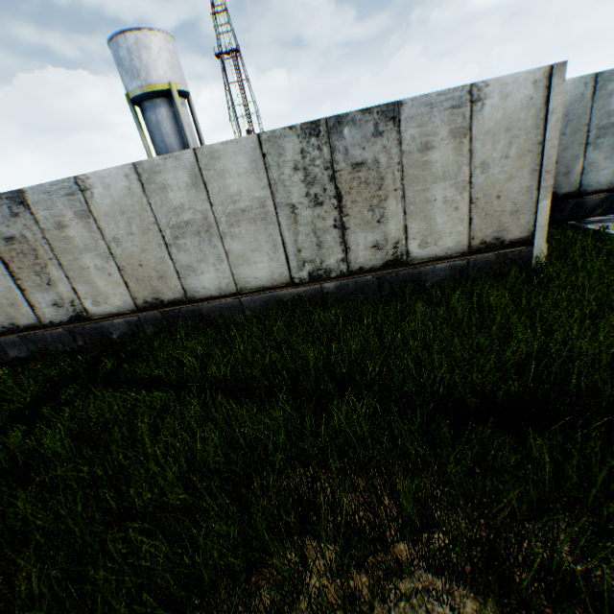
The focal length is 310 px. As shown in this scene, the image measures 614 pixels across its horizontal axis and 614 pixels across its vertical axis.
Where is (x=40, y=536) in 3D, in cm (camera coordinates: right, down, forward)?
(-247, 214, 285)

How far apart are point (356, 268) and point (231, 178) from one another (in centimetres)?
302

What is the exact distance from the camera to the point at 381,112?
5293mm

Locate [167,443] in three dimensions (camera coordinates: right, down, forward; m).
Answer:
(-1.73, 1.70, 3.81)

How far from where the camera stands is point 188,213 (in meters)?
6.12

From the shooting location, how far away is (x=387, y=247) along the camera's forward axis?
627 cm

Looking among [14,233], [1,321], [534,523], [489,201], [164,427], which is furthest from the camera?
[1,321]

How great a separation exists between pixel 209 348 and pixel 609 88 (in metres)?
11.5

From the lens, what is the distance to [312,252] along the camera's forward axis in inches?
251

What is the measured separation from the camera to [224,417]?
4.05 meters

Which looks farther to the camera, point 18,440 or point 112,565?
point 18,440

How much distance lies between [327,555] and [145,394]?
333cm

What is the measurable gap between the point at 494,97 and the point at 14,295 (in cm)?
1051

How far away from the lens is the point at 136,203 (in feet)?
19.9

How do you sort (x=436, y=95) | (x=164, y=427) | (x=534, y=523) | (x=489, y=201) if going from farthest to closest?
(x=489, y=201)
(x=436, y=95)
(x=164, y=427)
(x=534, y=523)

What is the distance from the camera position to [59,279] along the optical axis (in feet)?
22.4

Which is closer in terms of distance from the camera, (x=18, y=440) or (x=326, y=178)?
(x=18, y=440)

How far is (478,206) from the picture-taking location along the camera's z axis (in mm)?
5875

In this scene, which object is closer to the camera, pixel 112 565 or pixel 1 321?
pixel 112 565

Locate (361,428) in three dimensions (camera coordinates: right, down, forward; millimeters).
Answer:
(613, 1374, 3475)

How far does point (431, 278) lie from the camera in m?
6.47

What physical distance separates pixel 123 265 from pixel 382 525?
670cm

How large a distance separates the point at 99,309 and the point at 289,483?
6473 millimetres
